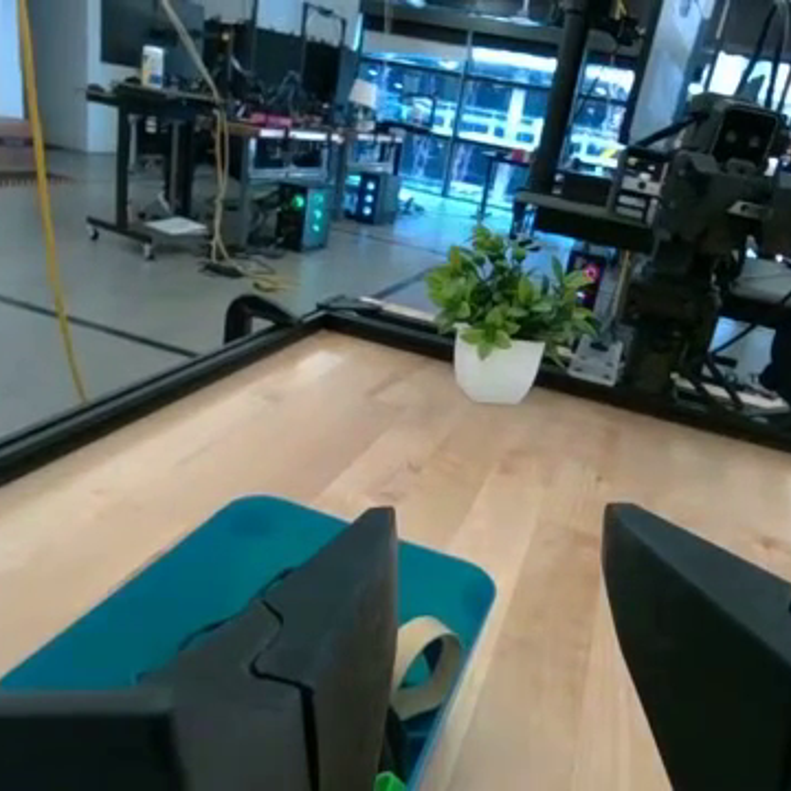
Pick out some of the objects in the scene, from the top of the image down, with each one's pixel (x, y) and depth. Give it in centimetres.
black monitor: [330, 71]; 452.1 cm
black standing desk: [181, 110]; 407.9 cm
black standing desk: [495, 154]; 465.9 cm
black computer tower: [368, 198]; 492.5 cm
black computer tower: [304, 209]; 476.2 cm
potted green plant: [504, 319]; 61.7 cm
beige tape roll: [418, 633]; 28.6 cm

